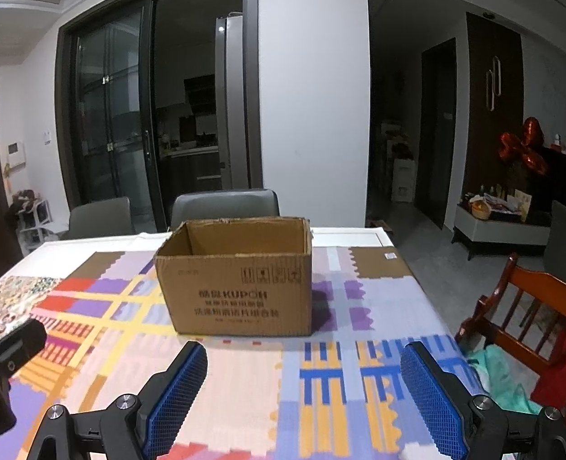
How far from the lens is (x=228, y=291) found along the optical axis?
1.283 feet

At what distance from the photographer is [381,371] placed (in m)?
0.342

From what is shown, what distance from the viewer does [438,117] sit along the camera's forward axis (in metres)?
2.676

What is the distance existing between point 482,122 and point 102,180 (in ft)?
10.333

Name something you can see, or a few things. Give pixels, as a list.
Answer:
- wooden chair (544, 311)

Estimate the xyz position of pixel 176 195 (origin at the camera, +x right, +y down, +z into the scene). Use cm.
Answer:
(-148.0, -50.9, 370.0)

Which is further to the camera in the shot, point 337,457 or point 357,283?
point 357,283

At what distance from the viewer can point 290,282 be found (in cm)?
37.9

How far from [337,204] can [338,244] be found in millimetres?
898

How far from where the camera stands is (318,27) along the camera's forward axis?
122.1 centimetres

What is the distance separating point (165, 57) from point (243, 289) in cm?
406.7

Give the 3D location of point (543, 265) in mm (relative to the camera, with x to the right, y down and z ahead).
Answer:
(2547, 242, 1838)

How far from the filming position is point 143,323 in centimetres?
46.8

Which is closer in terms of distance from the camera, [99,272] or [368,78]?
[99,272]

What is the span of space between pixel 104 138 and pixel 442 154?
317.8 centimetres

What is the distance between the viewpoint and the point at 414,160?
334.1cm

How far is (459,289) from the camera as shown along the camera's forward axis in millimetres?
1663

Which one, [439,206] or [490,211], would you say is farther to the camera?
[439,206]
